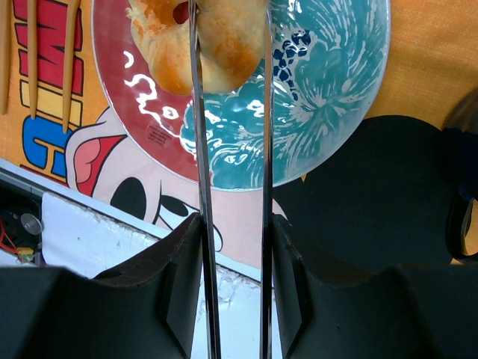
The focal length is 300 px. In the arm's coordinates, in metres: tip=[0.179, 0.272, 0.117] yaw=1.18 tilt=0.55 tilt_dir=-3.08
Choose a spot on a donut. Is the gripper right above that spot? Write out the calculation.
Donut: at (231, 25)
Going straight down, the gripper lands at: (269, 162)
Gap right in the picture ≈ -0.019 m
Gap up in the picture ≈ 0.095 m
Picture right, in the arm's axes = (cos(yaw), sin(yaw)) = (cos(1.18), sin(1.18)) = (0.381, 0.925)
Picture up, in the arm's axes = (-sin(yaw), cos(yaw)) = (-0.925, 0.381)
Move = gap right × picture right + gap up × picture up = -0.019 × (0.381, 0.925) + 0.095 × (-0.925, 0.381) = (-0.095, 0.019) m
Target = tip + move = (0.179, 0.272) + (-0.095, 0.019) = (0.084, 0.291) m
Distance to move = √((-0.095)² + 0.019²) = 0.097 m
Lined up (within 0.02 m)? 0.097 ≥ 0.02, so no
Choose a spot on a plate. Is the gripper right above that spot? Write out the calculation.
Plate: at (331, 43)
Going straight down, the gripper lands at: (269, 162)
Gap right in the picture ≈ 0.040 m
Gap up in the picture ≈ 0.086 m
Picture right, in the arm's axes = (cos(yaw), sin(yaw)) = (cos(1.18), sin(1.18)) = (0.381, 0.925)
Picture up, in the arm's axes = (-sin(yaw), cos(yaw)) = (-0.925, 0.381)
Move = gap right × picture right + gap up × picture up = 0.040 × (0.381, 0.925) + 0.086 × (-0.925, 0.381) = (-0.064, 0.070) m
Target = tip + move = (0.179, 0.272) + (-0.064, 0.070) = (0.115, 0.342) m
Distance to move = √((-0.064)² + 0.070²) = 0.095 m
Lined up (within 0.02 m)? 0.095 ≥ 0.02, so no
